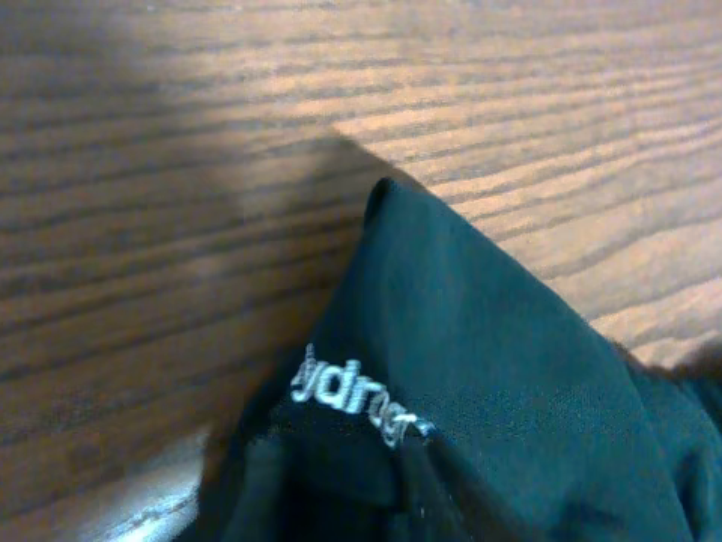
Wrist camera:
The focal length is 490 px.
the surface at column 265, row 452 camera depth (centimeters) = 7.8
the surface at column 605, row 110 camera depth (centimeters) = 17.9
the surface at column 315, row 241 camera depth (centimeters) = 11.9
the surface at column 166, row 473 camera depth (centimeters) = 10.0
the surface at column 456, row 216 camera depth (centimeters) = 13.6
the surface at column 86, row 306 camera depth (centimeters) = 9.3
